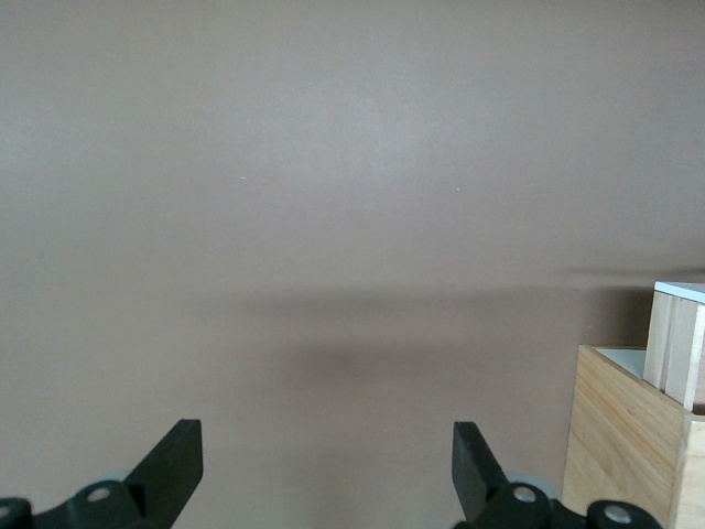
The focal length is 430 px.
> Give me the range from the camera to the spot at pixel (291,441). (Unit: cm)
61.6 cm, roughly.
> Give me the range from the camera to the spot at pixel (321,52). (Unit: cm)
52.4 cm, roughly.
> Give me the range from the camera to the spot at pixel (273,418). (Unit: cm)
61.0 cm, roughly.
